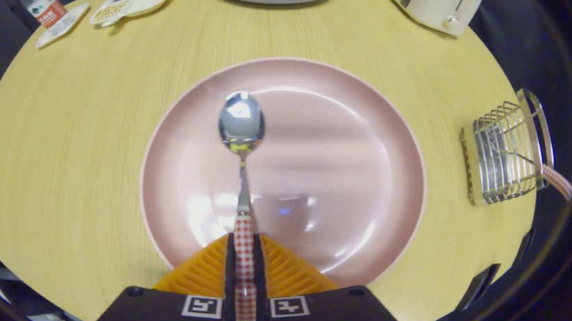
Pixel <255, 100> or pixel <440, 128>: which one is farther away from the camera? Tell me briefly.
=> pixel <440, 128>
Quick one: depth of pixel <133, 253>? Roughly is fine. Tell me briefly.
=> 13 cm from the camera.
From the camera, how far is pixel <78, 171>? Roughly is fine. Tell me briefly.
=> Maybe 14 cm.
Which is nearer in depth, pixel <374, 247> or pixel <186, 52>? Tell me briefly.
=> Pixel <374, 247>, I think.
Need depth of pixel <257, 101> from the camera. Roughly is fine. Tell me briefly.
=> 17 cm, roughly.
